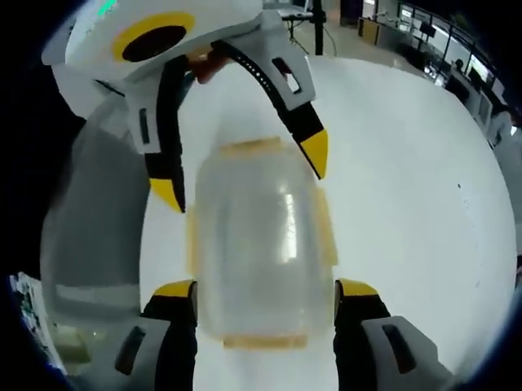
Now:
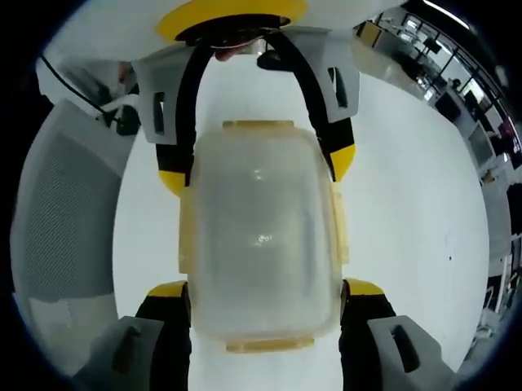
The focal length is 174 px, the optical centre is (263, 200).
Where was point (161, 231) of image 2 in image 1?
[194, 158]
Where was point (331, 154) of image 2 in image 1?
moved
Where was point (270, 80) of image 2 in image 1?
hidden
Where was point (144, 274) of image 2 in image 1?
hidden
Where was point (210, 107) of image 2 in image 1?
[228, 91]
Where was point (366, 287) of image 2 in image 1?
on the gripper
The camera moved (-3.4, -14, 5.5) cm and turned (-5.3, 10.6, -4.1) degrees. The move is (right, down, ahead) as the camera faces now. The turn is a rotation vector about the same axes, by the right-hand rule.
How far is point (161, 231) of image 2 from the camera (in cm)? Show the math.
Match in image 1: (194, 158)
Lens distortion: too large to triangulate
Depth: about 17.6 cm
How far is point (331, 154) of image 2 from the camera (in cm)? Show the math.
Match in image 1: it moved, so can't triangulate
Depth: about 10.6 cm
